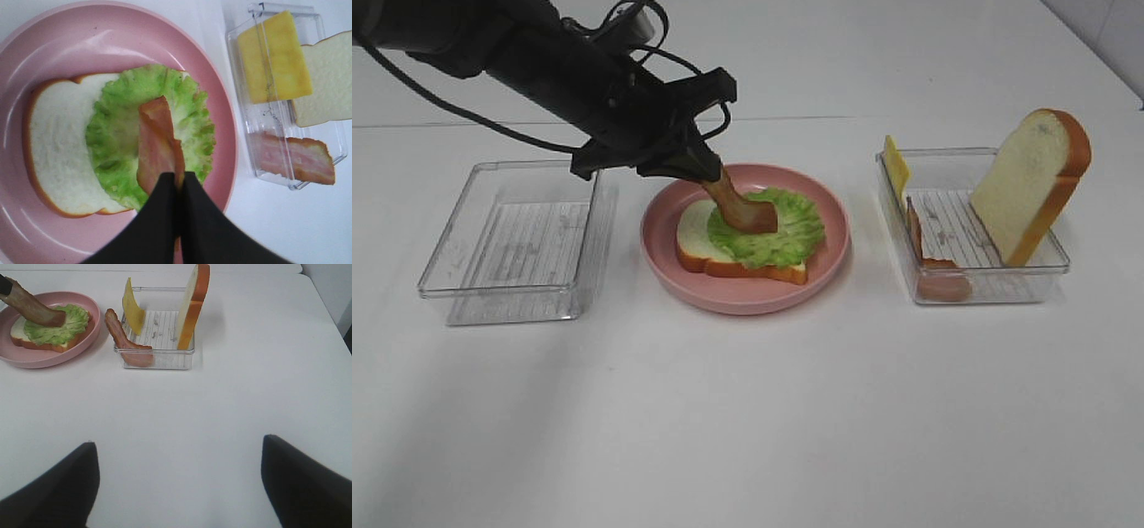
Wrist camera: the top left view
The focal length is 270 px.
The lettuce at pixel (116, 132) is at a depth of 189 mm.
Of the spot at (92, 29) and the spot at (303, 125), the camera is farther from the spot at (303, 125).
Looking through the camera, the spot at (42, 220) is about 182 mm away.
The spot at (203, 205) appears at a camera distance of 88 mm.
